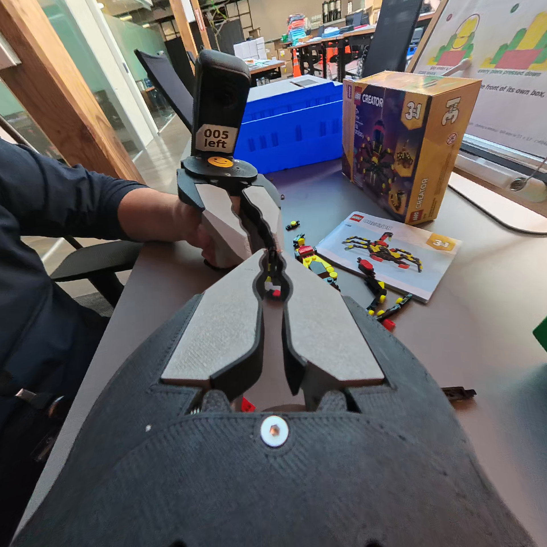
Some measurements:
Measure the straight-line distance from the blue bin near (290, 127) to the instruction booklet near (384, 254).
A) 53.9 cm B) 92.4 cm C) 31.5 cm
C)
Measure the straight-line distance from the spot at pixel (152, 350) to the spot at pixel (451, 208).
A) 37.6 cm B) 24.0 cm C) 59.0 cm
A)
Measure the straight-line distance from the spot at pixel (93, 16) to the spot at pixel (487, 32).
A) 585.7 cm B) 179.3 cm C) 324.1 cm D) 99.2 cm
A)
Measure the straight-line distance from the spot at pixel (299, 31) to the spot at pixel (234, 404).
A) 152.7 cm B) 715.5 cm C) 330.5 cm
B)
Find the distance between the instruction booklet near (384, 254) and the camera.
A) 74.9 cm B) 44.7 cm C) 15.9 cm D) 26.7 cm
D)
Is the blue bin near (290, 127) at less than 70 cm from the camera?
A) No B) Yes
B)
